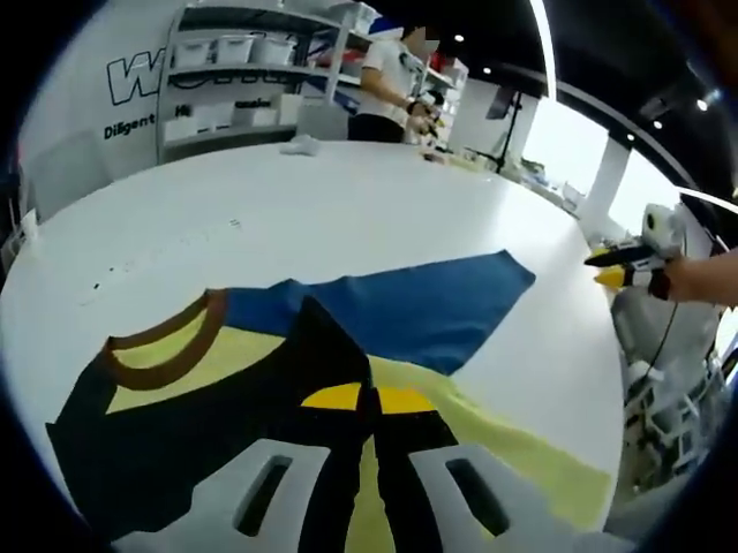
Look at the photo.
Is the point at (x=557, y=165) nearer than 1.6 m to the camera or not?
Nope

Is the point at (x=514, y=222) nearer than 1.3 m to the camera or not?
Yep

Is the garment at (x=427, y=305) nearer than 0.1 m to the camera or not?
Nope

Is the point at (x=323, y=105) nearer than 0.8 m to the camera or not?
Nope

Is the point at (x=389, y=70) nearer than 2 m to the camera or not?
Yep

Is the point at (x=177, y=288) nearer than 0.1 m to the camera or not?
Nope

